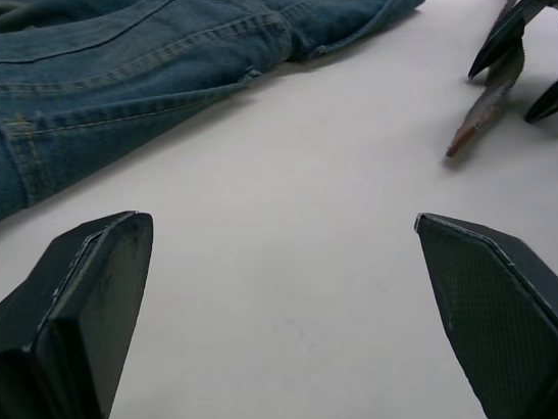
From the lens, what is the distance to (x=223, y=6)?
271 mm

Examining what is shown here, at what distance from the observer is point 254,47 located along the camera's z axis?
0.872 ft

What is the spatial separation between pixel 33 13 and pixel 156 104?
12.8 cm

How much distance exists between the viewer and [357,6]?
0.34 metres

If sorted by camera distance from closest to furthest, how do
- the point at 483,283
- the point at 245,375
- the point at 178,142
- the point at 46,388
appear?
the point at 46,388
the point at 483,283
the point at 245,375
the point at 178,142

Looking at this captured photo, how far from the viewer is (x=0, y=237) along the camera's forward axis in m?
0.17

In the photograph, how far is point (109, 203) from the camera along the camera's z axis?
0.19m

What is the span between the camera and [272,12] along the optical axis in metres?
0.28

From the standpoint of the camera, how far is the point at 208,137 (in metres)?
0.23

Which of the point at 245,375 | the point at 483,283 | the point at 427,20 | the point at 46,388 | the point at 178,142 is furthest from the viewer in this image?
the point at 427,20

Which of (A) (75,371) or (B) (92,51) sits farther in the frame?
(B) (92,51)

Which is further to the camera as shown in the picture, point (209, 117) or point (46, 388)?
point (209, 117)

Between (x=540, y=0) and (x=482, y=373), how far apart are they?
289mm

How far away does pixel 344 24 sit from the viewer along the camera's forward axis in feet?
1.03

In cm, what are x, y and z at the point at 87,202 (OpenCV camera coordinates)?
(-9.2, -0.3, 18.7)

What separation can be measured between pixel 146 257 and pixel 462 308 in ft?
0.23

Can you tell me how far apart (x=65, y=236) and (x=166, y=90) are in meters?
0.18

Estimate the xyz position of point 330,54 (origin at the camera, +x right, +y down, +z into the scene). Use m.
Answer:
(0.039, -0.119, 0.309)

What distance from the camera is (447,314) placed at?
0.09 meters

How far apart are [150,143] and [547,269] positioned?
0.644 ft

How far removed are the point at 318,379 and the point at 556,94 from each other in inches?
9.46

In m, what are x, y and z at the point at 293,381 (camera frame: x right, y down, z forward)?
(0.005, 0.059, 0.138)

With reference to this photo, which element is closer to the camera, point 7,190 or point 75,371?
point 75,371
